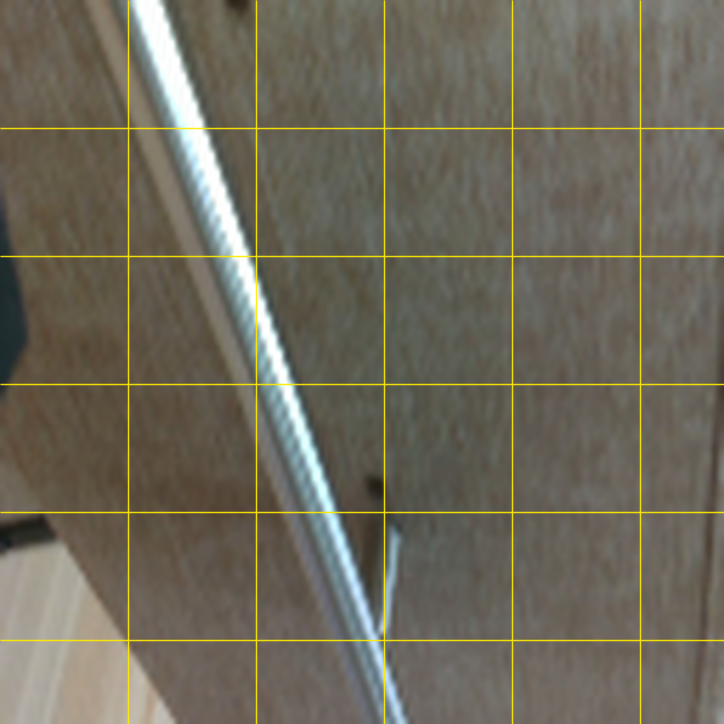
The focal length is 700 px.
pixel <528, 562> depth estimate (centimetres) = 18.6
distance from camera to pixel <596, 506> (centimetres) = 17.2
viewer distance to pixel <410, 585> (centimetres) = 20.0
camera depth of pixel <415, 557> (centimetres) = 19.2
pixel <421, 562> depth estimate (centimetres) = 19.4
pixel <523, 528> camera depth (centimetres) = 18.0
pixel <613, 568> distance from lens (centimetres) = 18.3
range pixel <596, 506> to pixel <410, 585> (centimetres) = 5.6
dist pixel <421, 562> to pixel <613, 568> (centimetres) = 5.0
